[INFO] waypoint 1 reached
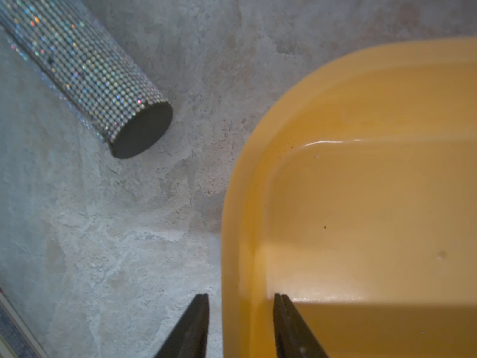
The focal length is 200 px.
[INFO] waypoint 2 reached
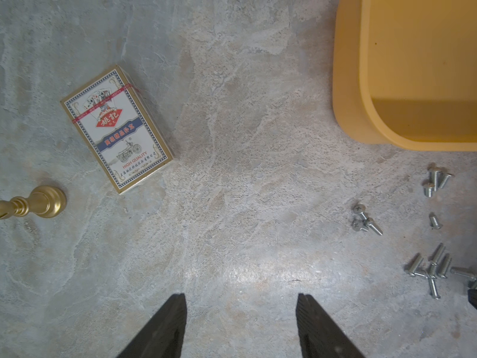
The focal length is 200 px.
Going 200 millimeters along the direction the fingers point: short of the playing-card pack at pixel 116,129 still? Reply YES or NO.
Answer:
NO
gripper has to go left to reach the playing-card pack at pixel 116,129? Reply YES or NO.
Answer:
YES
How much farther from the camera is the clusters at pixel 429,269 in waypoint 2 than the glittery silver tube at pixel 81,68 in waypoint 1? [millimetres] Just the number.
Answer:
132
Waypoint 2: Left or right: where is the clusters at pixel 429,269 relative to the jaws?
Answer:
right
